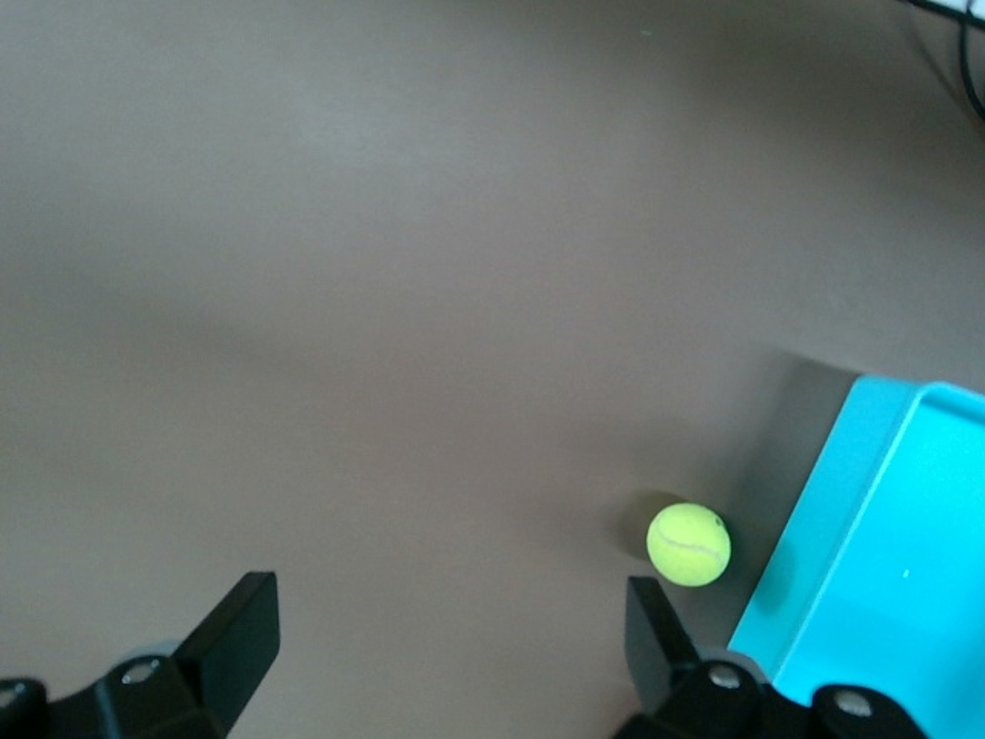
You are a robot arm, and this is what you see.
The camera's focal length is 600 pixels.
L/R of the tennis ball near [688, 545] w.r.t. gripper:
right
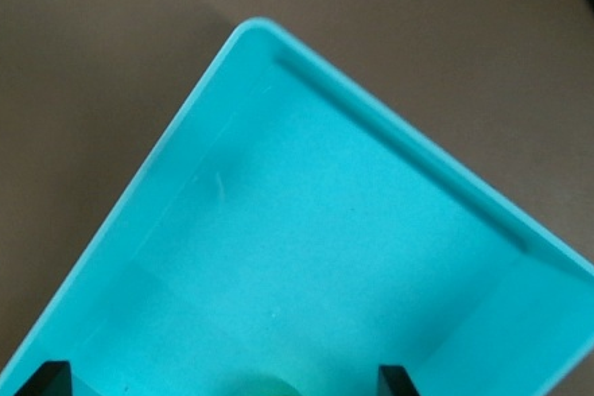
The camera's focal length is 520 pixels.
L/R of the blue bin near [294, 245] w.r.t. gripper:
right
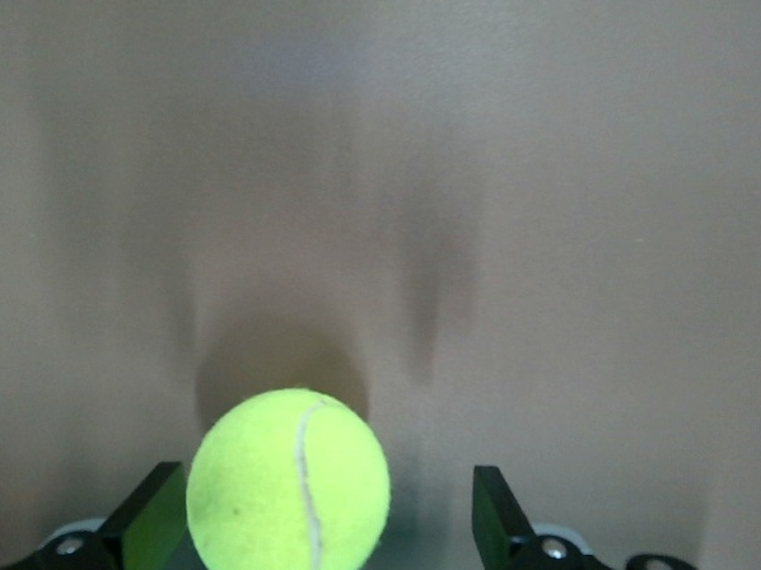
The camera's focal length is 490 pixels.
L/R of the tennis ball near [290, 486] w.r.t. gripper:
left
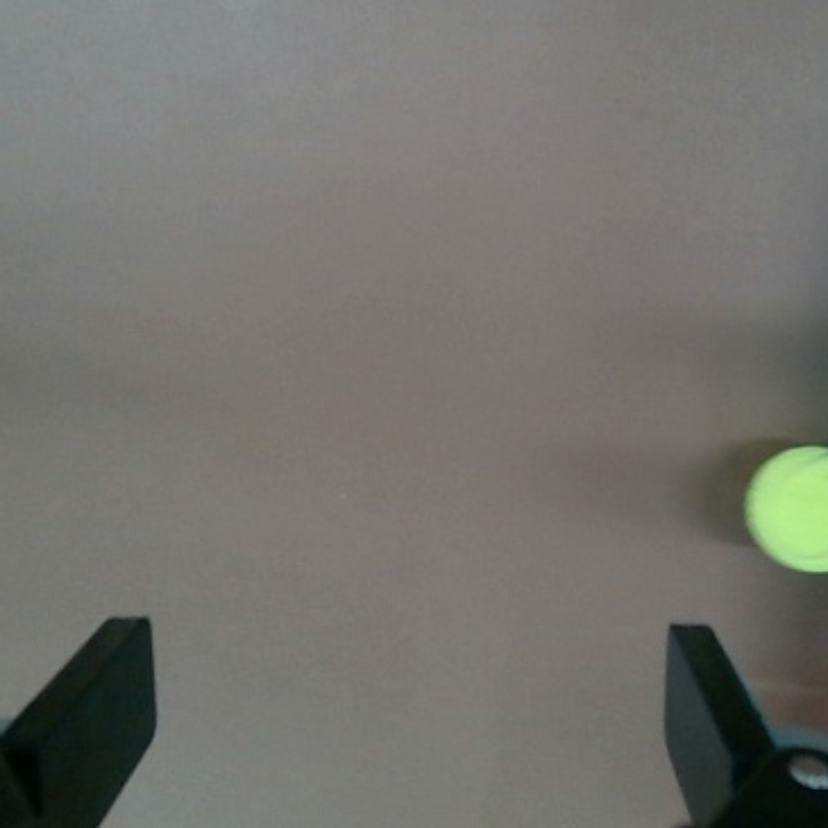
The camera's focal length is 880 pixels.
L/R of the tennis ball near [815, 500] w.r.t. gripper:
right
